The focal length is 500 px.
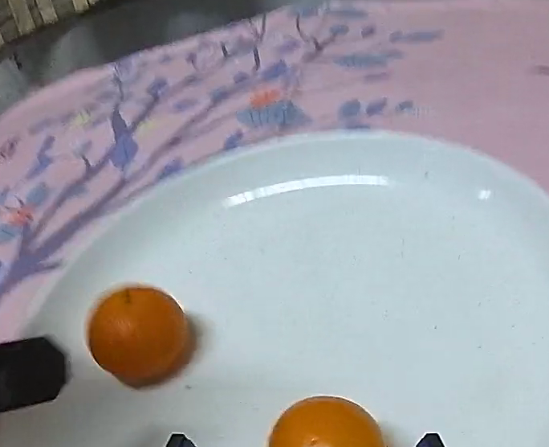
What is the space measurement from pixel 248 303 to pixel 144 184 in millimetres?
172

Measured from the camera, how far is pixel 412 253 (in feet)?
0.727

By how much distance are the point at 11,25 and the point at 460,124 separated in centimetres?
112.8

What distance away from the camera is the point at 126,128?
45.2 centimetres

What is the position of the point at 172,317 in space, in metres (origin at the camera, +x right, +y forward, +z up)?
(-0.043, 0.203, -0.038)

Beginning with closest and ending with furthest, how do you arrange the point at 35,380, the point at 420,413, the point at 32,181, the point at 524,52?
1. the point at 35,380
2. the point at 420,413
3. the point at 524,52
4. the point at 32,181

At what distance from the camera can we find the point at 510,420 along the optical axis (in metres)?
0.147

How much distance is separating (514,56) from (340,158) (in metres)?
0.234

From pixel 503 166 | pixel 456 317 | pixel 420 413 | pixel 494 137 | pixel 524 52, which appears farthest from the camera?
pixel 524 52

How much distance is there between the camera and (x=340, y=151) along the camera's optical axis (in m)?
0.270

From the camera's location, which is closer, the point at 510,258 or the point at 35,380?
the point at 35,380

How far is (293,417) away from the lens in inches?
5.52

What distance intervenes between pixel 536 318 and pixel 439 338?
0.040 metres

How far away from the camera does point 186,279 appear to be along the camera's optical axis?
25.4 cm

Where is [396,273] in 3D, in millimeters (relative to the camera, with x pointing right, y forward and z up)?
(55, 217, -22)

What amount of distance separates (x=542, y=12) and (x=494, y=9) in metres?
0.053

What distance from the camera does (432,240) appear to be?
221 mm

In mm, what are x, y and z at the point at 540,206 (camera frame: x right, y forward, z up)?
(113, 191, 11)

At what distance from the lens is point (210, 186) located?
28.3 cm

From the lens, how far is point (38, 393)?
0.120 meters

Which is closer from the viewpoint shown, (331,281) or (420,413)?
(420,413)

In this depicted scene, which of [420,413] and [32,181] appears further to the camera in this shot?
[32,181]
